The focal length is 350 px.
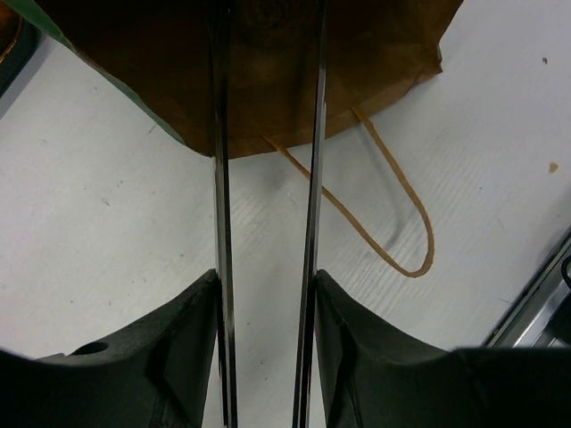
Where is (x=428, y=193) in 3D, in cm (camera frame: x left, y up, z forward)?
(-9.5, 1.6, 24.0)

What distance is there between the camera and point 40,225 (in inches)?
9.86

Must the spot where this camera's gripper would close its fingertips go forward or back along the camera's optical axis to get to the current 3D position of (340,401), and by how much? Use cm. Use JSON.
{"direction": "back", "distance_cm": 5.8}

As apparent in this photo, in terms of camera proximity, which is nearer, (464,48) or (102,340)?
(102,340)

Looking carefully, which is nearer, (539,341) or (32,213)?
(539,341)

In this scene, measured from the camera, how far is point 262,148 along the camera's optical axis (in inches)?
9.57

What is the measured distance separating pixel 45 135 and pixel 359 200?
0.234 meters

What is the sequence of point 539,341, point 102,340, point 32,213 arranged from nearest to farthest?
point 102,340
point 539,341
point 32,213

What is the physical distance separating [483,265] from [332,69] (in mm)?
167

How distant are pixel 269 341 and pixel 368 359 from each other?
187 millimetres

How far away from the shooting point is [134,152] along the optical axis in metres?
0.250

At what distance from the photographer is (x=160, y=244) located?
246 millimetres

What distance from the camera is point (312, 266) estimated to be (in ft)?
0.768

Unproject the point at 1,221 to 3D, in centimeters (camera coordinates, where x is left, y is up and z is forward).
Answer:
(21.2, -0.3, 25.2)

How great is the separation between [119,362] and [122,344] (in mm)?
16

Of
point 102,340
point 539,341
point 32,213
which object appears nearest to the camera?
point 102,340

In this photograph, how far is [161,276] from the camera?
0.804ft

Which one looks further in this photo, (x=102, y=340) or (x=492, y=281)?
(x=492, y=281)

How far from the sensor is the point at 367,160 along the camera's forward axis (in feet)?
0.796

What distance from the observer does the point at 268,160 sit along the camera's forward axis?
24.5 cm

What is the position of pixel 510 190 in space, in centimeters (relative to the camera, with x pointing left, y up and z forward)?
(-15.1, 1.8, 23.8)

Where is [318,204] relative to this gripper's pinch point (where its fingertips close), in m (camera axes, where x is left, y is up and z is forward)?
(-0.028, 0.033, 0.094)

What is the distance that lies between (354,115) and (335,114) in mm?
13

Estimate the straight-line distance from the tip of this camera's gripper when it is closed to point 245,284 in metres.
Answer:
0.100

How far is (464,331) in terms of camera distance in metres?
0.234

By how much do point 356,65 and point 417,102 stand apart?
0.051 metres

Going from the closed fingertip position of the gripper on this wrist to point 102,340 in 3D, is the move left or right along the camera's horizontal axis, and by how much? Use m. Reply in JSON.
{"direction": "left", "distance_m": 0.036}
